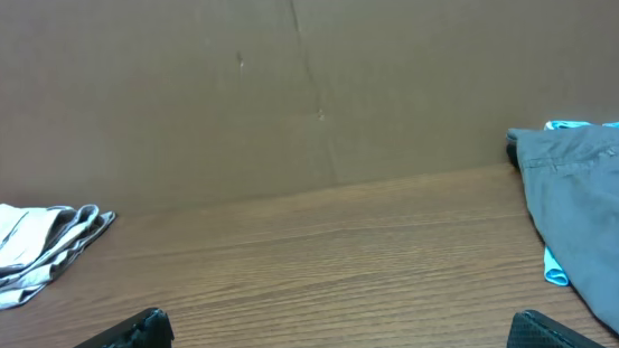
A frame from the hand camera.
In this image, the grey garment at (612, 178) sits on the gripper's right.
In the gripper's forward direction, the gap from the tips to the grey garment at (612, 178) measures 30.2 centimeters.
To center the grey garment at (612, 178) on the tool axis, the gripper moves 30.2 centimeters to the right and 7.7 centimeters down.
